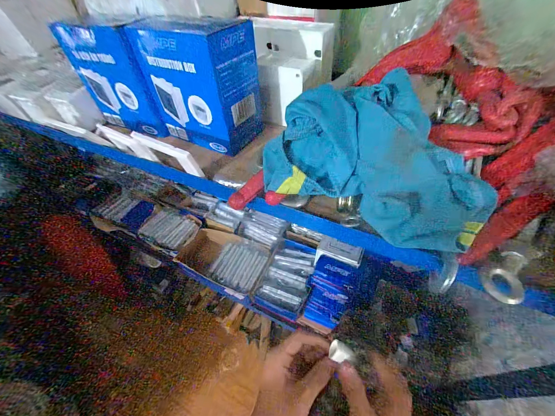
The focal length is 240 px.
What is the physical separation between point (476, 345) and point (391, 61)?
2.056 ft

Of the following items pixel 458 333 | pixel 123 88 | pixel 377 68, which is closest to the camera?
pixel 377 68

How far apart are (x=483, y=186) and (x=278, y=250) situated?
608mm

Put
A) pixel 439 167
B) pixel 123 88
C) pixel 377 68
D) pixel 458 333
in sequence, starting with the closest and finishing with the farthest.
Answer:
pixel 439 167
pixel 377 68
pixel 123 88
pixel 458 333

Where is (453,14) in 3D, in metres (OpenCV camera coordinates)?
(0.221, -0.245, 0.298)

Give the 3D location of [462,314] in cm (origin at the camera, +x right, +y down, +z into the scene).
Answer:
(42.6, 24.6, 54.6)

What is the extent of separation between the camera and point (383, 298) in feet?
1.967

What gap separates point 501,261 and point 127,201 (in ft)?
3.624

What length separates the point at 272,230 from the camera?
2.716ft

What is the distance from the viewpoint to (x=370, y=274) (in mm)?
609

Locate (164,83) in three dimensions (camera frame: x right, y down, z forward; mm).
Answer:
(-169, -187, 355)

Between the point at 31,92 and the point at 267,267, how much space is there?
2.149ft

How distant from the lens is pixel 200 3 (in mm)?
417

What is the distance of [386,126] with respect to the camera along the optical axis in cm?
26.2

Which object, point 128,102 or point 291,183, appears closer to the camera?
point 291,183

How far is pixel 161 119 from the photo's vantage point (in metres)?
0.414

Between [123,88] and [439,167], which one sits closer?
[439,167]

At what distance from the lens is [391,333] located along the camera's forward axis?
580mm

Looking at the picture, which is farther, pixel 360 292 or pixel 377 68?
pixel 360 292

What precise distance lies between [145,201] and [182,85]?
0.765m

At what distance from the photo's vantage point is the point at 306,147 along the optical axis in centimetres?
26.6

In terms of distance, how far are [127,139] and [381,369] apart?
2.306ft

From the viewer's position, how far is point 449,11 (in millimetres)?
302
